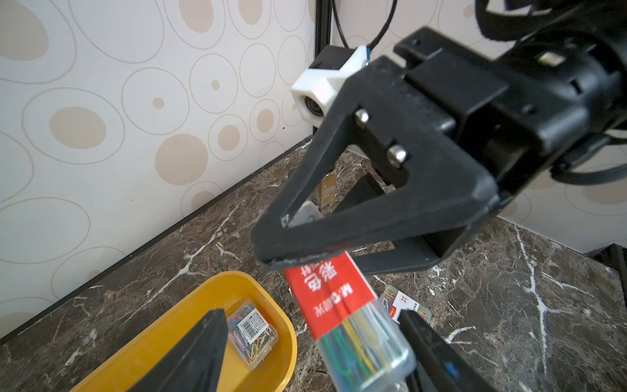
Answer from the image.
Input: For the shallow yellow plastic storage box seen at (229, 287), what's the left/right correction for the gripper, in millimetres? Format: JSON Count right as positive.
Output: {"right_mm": -122}
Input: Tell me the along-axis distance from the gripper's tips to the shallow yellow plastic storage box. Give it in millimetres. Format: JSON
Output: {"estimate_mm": 175}
